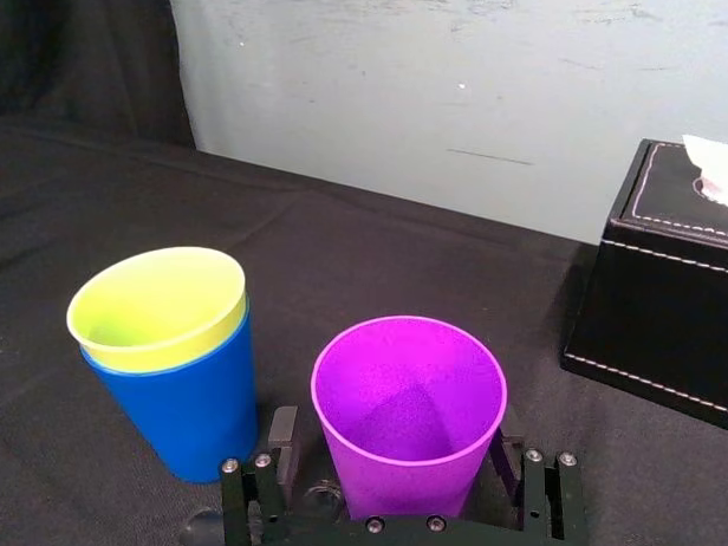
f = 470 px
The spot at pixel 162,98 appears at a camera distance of 776 mm.
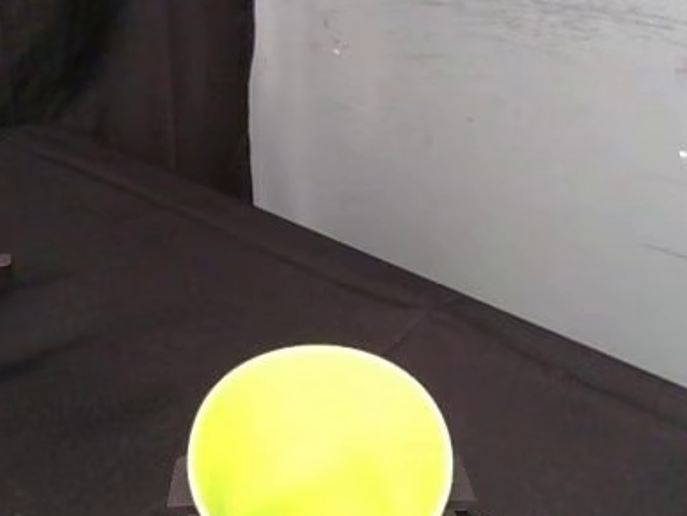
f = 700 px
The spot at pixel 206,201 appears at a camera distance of 609 mm.
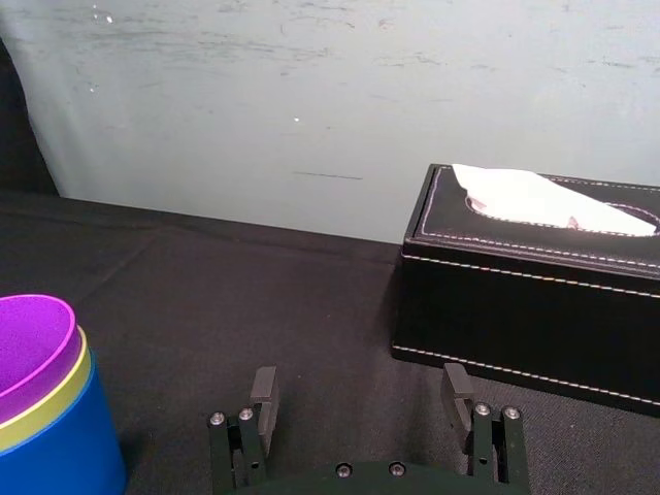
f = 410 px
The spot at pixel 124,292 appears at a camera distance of 344 mm.
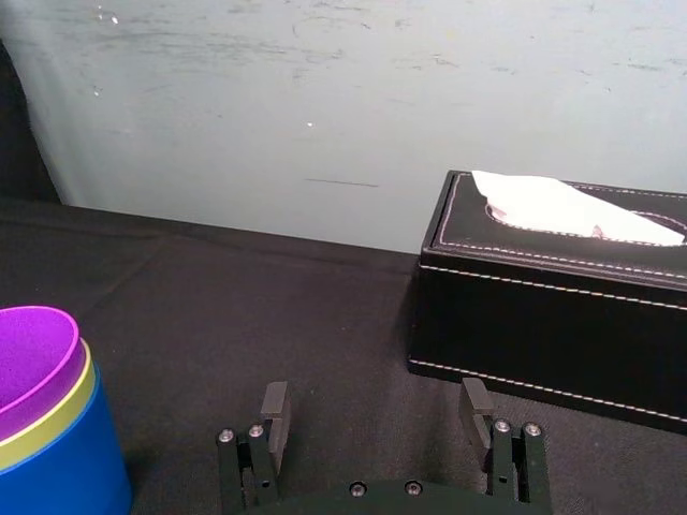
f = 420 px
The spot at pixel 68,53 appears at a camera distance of 705 mm.
